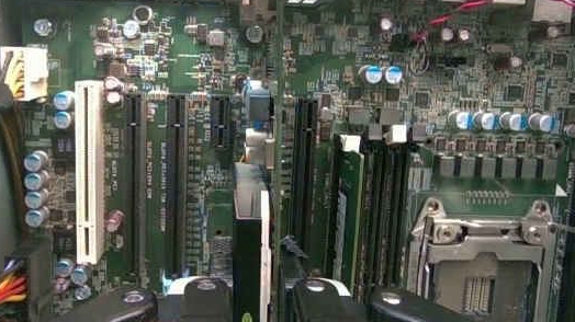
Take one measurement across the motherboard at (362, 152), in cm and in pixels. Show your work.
Actual span ≈ 27.3 cm
Opposite edges: (27, 129), (574, 167)
Span in pixels = sqrt((574 - 27)^2 + (167 - 129)^2) = 548 px
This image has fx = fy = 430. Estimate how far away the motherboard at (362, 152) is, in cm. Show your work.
Distance from the camera = focal length * actual span / span in pixels = 430 * 27.3 / 548 = 21.4 cm
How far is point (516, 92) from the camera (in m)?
0.210
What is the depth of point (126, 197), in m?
0.211
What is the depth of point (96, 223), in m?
0.201
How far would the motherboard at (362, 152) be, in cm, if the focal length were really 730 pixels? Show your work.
Distance from the camera = focal length * actual span / span in pixels = 730 * 27.3 / 548 = 36.4 cm
